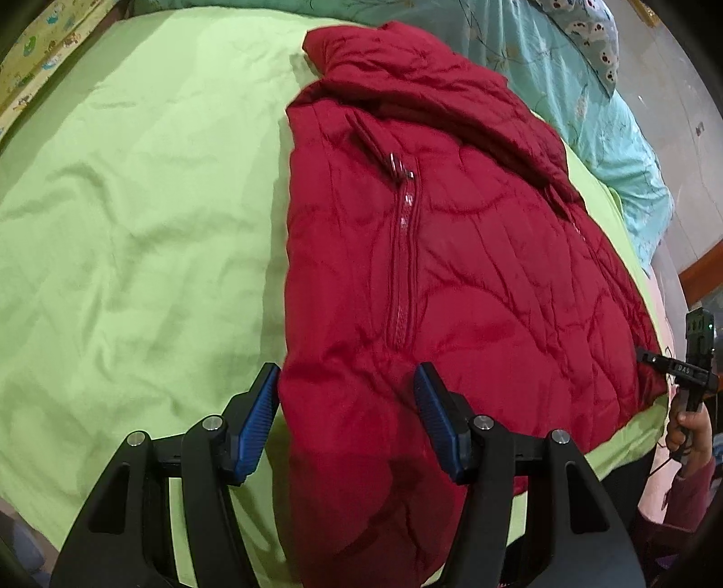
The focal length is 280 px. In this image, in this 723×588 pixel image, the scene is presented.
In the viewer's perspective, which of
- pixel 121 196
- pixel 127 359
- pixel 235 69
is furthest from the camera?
pixel 235 69

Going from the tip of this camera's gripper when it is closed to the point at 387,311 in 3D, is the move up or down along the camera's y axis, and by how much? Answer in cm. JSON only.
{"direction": "up", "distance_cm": 2.7}

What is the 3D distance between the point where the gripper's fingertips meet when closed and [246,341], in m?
0.055

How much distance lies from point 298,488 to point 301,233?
0.362ft

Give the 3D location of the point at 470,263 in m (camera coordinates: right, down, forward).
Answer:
(0.080, -0.021, 0.171)

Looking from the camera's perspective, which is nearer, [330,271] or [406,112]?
[330,271]

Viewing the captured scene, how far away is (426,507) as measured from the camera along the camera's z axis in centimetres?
8.9

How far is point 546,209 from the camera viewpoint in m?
0.272

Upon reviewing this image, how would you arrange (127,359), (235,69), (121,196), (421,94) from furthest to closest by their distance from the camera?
(235,69)
(421,94)
(121,196)
(127,359)

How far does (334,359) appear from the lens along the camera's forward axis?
0.336 feet

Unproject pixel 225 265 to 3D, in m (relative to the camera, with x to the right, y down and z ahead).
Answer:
(-0.070, -0.017, 0.146)

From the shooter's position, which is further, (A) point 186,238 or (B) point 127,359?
(A) point 186,238

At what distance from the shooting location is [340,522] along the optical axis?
7.6 centimetres

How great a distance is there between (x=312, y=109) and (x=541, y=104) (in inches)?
25.76

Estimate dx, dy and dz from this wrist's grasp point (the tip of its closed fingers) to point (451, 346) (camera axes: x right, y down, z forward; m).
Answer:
(0.055, -0.007, 0.009)

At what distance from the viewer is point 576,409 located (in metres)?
0.174

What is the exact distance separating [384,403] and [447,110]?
0.833 ft

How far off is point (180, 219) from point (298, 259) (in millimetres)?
90

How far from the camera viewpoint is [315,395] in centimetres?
9.6

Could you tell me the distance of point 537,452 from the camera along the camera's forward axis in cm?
6.2

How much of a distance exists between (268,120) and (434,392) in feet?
0.803

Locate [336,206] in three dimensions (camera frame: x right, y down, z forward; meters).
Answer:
(-0.007, -0.046, 0.140)

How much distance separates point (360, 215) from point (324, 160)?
0.043 metres

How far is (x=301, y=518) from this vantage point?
0.080 metres

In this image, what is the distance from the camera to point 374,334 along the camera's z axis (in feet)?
0.411

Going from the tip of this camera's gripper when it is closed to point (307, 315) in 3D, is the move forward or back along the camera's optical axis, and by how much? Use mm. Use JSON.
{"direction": "back", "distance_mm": 22}
